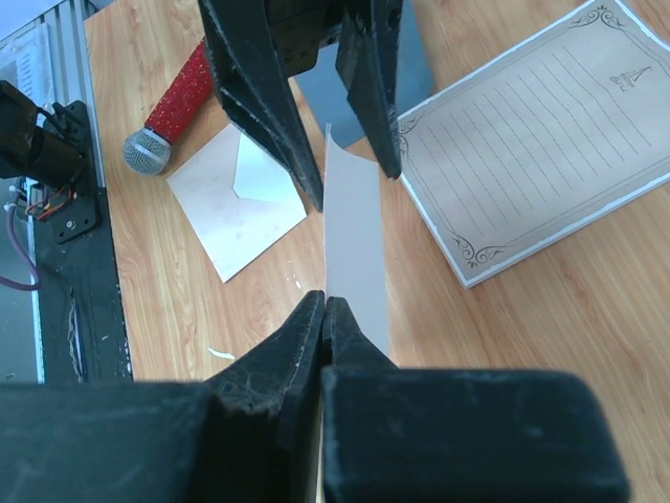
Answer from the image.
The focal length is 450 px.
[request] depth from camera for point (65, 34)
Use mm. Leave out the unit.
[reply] 682
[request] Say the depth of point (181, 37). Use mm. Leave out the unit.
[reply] 596
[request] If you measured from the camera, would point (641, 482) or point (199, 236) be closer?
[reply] point (641, 482)
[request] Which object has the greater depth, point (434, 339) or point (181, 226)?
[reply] point (181, 226)
